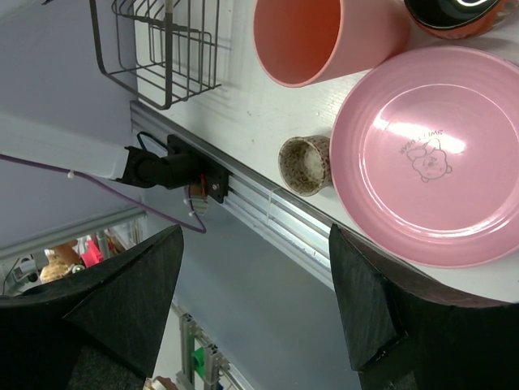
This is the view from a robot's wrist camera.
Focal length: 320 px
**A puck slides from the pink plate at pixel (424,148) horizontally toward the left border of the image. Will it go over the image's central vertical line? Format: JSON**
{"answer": "yes"}

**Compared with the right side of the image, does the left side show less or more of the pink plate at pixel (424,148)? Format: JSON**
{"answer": "less"}

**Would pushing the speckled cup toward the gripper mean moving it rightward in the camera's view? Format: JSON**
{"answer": "no"}

